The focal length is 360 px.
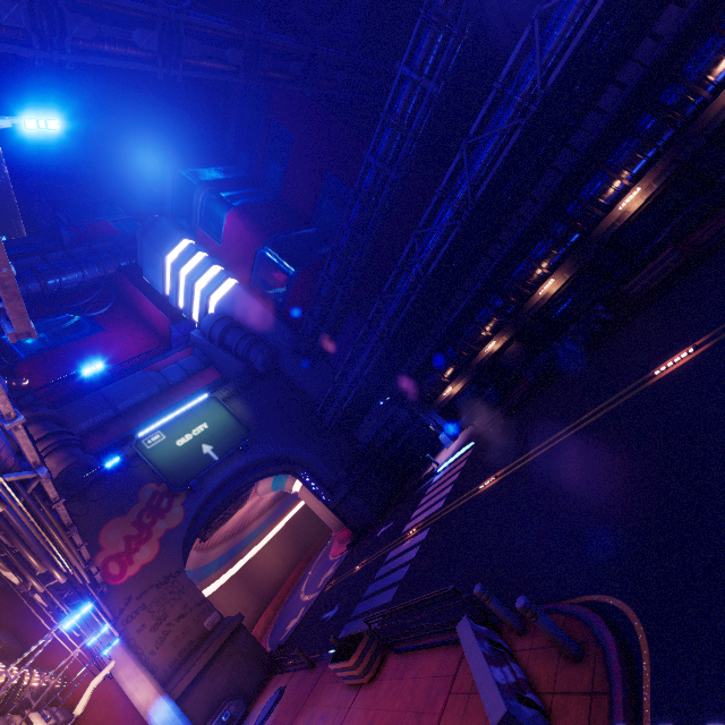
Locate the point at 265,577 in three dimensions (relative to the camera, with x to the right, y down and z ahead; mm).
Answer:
(-14562, 32274, 54500)

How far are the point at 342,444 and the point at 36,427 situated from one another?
23.2 m

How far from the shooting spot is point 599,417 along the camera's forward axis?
1088cm

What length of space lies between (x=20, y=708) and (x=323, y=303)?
2843cm

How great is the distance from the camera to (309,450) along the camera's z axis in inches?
1341

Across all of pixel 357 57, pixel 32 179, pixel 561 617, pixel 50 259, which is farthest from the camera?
pixel 32 179

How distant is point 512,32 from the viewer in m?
22.8

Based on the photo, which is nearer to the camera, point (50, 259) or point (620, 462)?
point (620, 462)

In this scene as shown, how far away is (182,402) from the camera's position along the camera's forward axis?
113ft

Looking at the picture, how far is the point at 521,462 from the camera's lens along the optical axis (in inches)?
533

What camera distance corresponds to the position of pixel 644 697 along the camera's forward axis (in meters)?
4.48

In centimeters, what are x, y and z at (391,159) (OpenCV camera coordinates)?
(192, -1351, 2408)

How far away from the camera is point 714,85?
1391 cm

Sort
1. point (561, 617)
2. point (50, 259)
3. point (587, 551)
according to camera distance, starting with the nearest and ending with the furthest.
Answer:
1. point (561, 617)
2. point (587, 551)
3. point (50, 259)

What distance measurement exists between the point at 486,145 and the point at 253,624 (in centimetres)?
5342

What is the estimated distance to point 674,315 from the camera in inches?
458

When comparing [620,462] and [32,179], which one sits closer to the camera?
[620,462]

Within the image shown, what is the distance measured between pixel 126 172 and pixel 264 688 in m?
80.5

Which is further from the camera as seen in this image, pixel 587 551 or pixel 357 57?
pixel 357 57

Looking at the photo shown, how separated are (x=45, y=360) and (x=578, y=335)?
2013 inches

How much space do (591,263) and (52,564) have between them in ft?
79.9

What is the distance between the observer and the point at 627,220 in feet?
55.8

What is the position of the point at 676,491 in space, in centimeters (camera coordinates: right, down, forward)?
(554, 227, 639)
